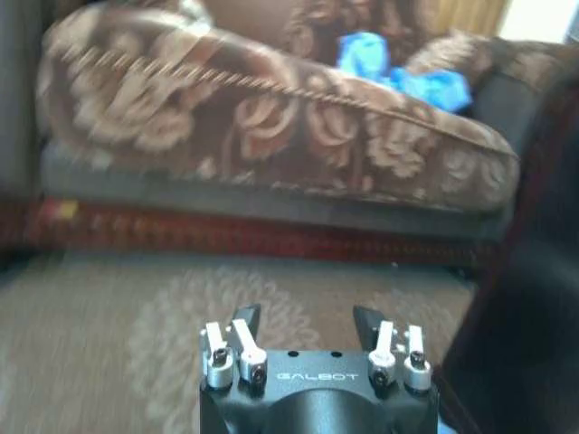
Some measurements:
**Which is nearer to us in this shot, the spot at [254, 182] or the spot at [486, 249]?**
The spot at [254, 182].

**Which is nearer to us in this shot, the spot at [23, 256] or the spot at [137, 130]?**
The spot at [137, 130].

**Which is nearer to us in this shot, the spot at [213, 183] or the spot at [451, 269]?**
The spot at [213, 183].

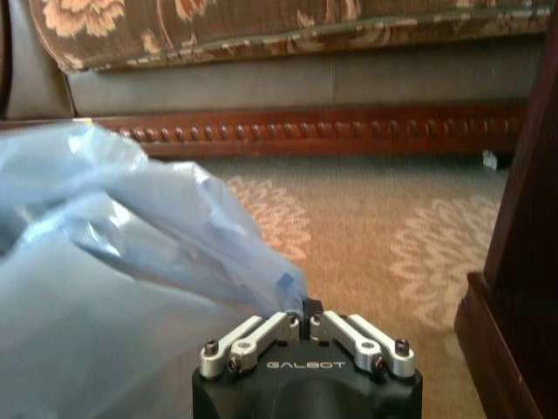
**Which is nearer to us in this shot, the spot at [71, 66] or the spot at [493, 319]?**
The spot at [493, 319].

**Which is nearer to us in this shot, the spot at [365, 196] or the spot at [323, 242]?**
The spot at [323, 242].

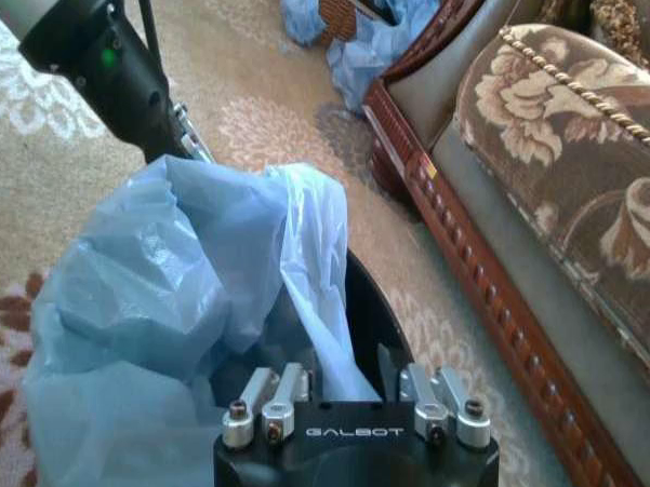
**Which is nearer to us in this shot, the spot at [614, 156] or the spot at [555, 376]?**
The spot at [614, 156].

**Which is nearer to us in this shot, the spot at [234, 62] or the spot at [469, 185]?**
The spot at [469, 185].

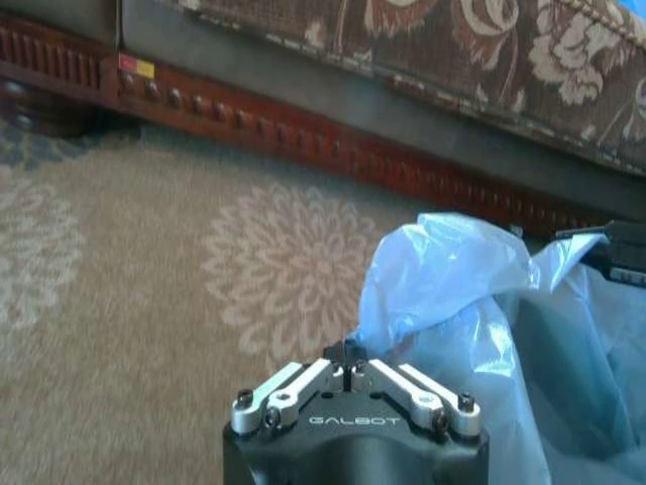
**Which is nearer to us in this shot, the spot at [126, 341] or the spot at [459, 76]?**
The spot at [126, 341].

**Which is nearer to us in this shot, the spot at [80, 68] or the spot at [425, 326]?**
The spot at [425, 326].

